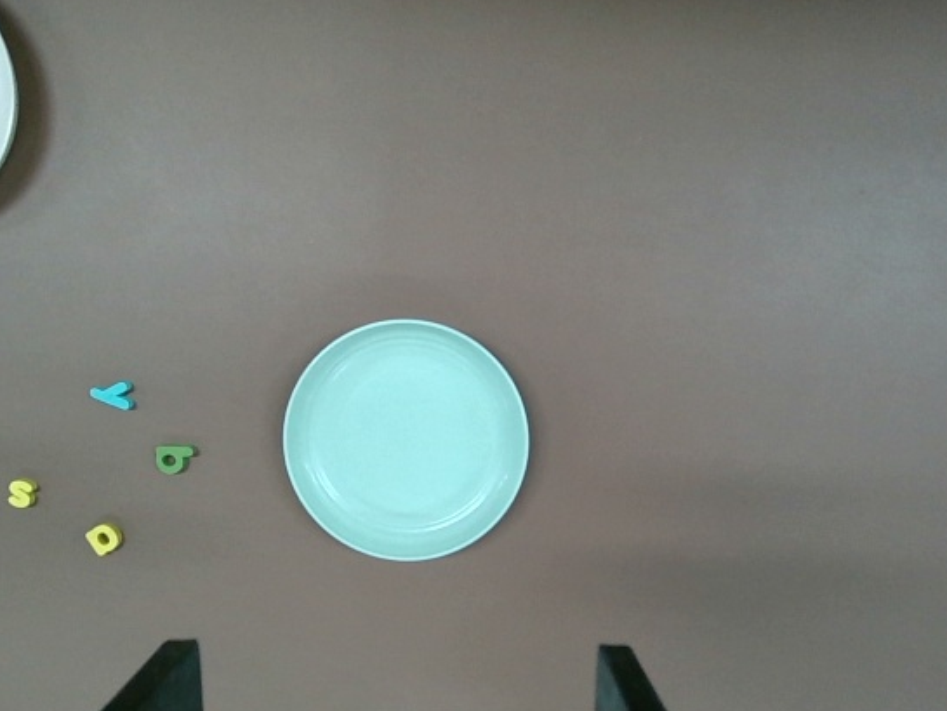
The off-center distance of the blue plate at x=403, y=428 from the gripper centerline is 2.3cm left.
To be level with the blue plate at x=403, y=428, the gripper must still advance 39.9cm.
